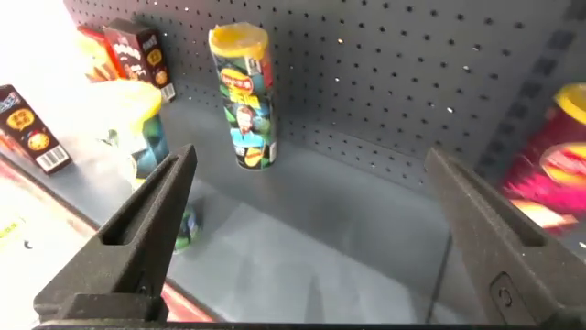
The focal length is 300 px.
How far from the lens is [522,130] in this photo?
13.78 inches

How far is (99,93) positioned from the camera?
26.3cm

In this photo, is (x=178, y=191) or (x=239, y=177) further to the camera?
(x=239, y=177)

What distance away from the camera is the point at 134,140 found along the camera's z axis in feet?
0.834

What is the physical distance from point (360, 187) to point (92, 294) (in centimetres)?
43.8

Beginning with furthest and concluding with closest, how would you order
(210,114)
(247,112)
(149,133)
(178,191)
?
1. (210,114)
2. (247,112)
3. (149,133)
4. (178,191)

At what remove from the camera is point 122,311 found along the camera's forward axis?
0.197ft

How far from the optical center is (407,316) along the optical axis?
0.333 metres

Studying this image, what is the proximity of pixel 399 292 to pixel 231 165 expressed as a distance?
31.2cm

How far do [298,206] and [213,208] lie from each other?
0.405ft

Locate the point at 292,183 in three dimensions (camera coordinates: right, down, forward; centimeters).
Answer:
(0.1, 3.1, 47.3)

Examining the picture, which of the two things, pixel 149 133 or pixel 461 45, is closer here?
pixel 149 133

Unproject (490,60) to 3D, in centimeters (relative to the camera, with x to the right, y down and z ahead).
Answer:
(21.7, -11.3, 32.3)

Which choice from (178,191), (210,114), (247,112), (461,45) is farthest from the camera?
(210,114)

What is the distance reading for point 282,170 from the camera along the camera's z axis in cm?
49.3

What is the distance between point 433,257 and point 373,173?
16.0cm

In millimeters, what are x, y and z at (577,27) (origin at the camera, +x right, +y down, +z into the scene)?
(265, -127, 275)

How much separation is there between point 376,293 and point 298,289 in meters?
0.092

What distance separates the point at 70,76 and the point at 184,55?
42.2cm

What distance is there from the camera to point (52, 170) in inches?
18.48

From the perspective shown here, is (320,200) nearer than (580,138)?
No

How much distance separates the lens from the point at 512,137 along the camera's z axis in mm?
359

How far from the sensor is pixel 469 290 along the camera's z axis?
35.6cm
